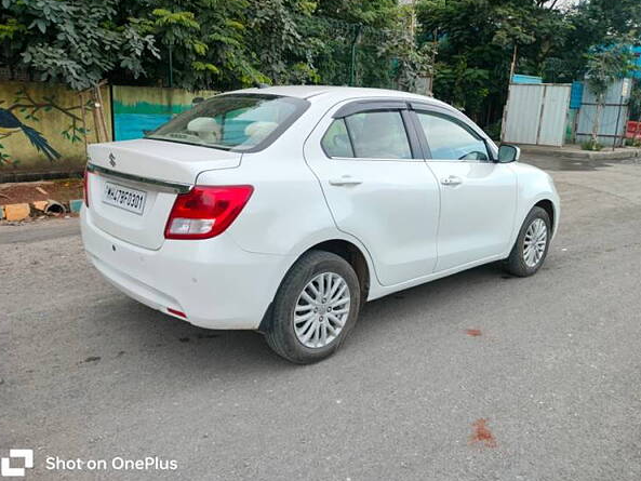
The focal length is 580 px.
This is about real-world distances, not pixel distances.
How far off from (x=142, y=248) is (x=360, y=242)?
1.34 metres

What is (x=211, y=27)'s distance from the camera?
957cm

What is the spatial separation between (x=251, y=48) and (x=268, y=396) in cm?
873

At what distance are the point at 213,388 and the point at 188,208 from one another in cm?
106

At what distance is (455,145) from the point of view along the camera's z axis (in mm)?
4657

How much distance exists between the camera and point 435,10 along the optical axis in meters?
19.8

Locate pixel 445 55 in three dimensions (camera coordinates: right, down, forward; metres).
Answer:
(4.48, -6.61, 20.59)

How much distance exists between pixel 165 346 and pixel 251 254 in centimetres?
114

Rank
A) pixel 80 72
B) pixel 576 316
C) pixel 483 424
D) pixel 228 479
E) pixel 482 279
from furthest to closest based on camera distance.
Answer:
pixel 80 72 → pixel 482 279 → pixel 576 316 → pixel 483 424 → pixel 228 479

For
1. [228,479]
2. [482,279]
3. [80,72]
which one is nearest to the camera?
[228,479]

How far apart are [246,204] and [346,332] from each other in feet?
3.94

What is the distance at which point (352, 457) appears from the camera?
9.02 ft

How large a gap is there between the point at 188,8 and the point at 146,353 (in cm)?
724

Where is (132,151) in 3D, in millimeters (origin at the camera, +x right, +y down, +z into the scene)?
(-1121, -528, 3464)

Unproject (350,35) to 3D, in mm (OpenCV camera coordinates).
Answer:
(658, -4464, 12541)

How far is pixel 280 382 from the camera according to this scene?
344 cm

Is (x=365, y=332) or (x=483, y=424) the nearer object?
(x=483, y=424)

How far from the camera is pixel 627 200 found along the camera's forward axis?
10.2 m

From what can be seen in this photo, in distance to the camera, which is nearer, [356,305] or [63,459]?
[63,459]

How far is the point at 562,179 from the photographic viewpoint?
12516mm

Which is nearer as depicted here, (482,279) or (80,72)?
(482,279)

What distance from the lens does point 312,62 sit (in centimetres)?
1172

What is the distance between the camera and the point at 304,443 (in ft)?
9.37
